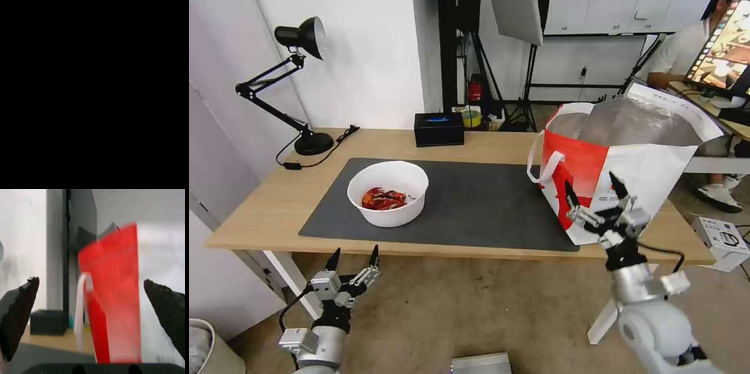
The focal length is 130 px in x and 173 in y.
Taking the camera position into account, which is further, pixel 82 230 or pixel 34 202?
pixel 82 230

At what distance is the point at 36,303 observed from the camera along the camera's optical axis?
877mm

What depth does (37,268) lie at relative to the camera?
0.873 meters

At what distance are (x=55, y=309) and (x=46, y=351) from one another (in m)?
0.482

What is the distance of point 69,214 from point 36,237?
280 mm

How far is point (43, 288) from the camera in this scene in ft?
2.851

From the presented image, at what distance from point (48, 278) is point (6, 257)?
0.367 metres

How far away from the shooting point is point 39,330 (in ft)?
2.291

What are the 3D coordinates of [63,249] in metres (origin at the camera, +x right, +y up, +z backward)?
(-0.225, 0.186, -0.953)

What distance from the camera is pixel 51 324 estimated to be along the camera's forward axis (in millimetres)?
694

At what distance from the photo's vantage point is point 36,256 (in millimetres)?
873

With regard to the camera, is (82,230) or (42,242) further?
(82,230)

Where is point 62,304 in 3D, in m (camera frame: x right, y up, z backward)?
(-0.274, -0.151, -1.103)

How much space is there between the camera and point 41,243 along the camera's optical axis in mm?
863

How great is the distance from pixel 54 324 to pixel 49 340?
0.073m

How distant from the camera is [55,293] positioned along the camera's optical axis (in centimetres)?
100.2

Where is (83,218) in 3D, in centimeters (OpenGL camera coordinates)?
(-8.6, 45.6, -118.6)

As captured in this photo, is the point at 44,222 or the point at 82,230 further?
the point at 82,230

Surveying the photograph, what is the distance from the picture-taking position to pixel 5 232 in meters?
0.914

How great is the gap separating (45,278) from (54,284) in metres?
0.124

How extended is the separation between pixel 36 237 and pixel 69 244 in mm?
245
